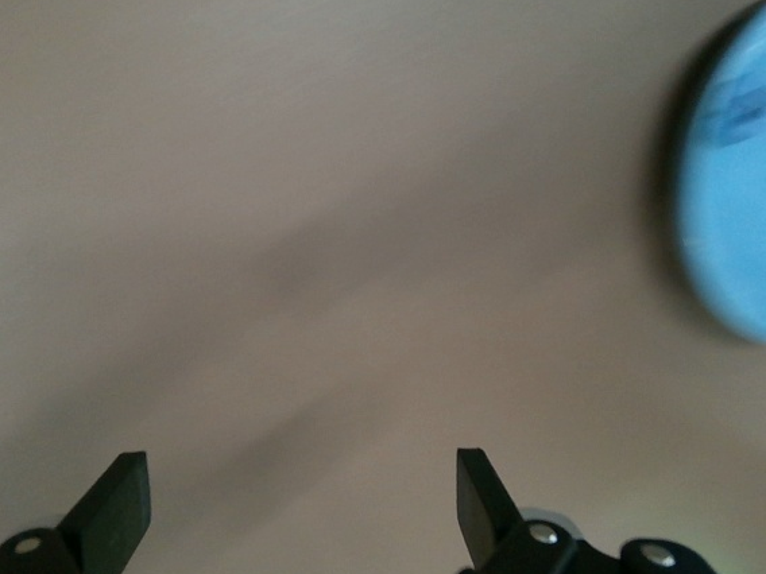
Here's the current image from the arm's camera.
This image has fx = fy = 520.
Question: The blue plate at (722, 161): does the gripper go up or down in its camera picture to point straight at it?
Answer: up

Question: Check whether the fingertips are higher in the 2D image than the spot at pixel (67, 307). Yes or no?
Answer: no

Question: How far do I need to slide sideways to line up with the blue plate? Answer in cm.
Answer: right 21.6

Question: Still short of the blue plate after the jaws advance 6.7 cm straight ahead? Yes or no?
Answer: yes

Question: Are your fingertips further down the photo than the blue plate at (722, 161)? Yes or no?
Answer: yes

